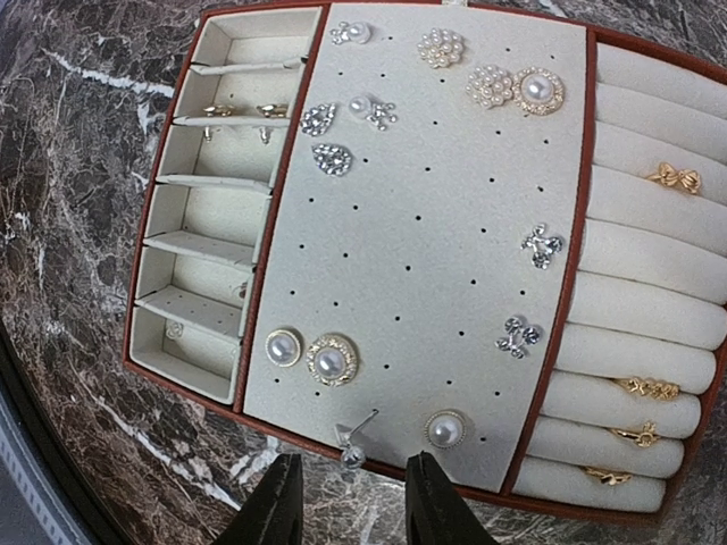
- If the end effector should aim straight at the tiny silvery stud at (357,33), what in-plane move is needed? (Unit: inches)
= right by 0.0; up by 4.3
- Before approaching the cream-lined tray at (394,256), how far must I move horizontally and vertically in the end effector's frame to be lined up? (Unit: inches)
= right by 0.4; up by 1.8
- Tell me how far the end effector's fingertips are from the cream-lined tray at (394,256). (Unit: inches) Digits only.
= 2.4
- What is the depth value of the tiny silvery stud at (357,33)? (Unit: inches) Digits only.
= 4.4
